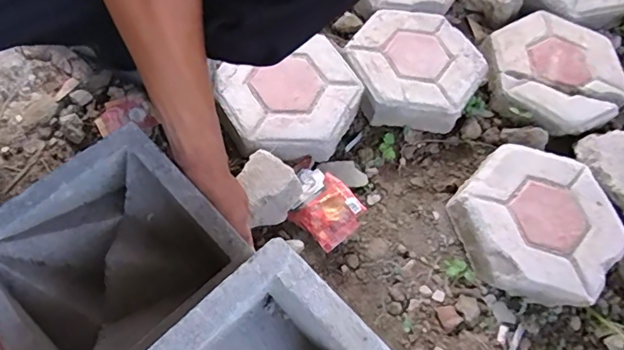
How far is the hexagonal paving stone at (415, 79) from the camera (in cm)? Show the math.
Edge pixels: (346, 60), (486, 61)
True span: about 21.9 cm
Apparent span = sqrt((486 - 346)^2 + (61 - 60)^2) = 140 px
Focal length: about 490 px
Depth = focal length * true span / apparent span = 490 * 21.9 / 140 = 76.7 cm
